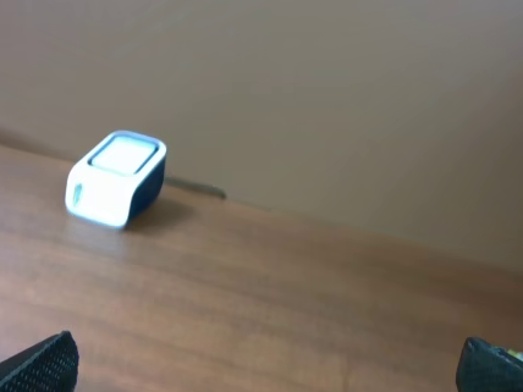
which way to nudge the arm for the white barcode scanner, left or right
Left, no doubt.
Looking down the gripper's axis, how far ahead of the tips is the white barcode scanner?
383 millimeters in the pointing direction.
